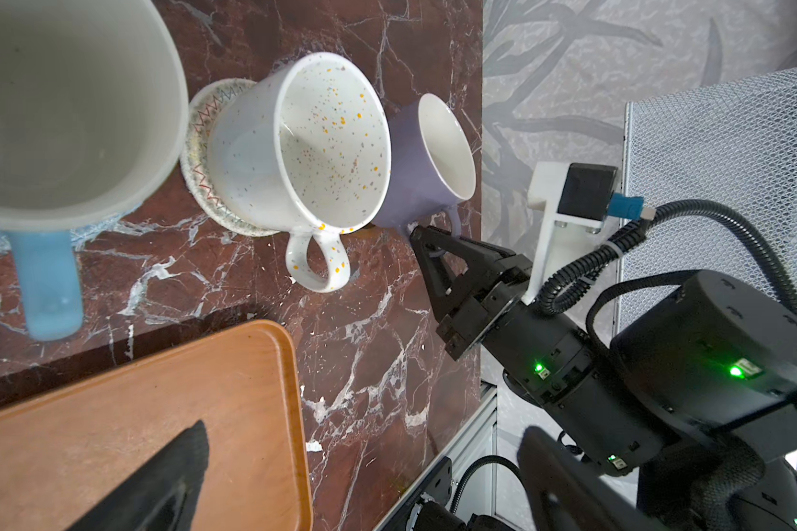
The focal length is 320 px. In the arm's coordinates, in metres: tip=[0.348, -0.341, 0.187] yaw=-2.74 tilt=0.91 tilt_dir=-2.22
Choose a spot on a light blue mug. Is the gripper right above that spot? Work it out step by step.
Light blue mug: pixel (28, 100)
Spot straight below the gripper: (157, 334)
Offset right in the picture ≈ -0.054 m
Offset up in the picture ≈ 0.121 m
Picture right, in the arm's axes = (cos(yaw), sin(yaw)) = (cos(-2.74), sin(-2.74)) = (-0.920, -0.391)
Picture up, in the arm's axes = (-sin(yaw), cos(yaw)) = (0.391, -0.920)
Move = offset right · picture right + offset up · picture up = -0.054 · (-0.920, -0.391) + 0.121 · (0.391, -0.920) = (0.097, -0.090) m
Target = tip + move = (0.348, -0.341) + (0.097, -0.090) = (0.445, -0.431) m
Length of the move = √(0.097² + (-0.090)²) = 0.132 m
Lined up (within 0.02 m)? 0.132 ≥ 0.02, so no
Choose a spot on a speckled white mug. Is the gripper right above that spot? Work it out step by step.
Speckled white mug: pixel (301, 149)
Spot straight below the gripper: (157, 334)
Offset right in the picture ≈ 0.098 m
Offset up in the picture ≈ 0.124 m
Picture right, in the arm's axes = (cos(yaw), sin(yaw)) = (cos(-2.74), sin(-2.74)) = (-0.920, -0.391)
Picture up, in the arm's axes = (-sin(yaw), cos(yaw)) = (0.391, -0.920)
Move = offset right · picture right + offset up · picture up = 0.098 · (-0.920, -0.391) + 0.124 · (0.391, -0.920) = (-0.042, -0.152) m
Target = tip + move = (0.348, -0.341) + (-0.042, -0.152) = (0.306, -0.493) m
Length of the move = √((-0.042)² + (-0.152)²) = 0.158 m
Lined up (within 0.02 m)? 0.158 ≥ 0.02, so no
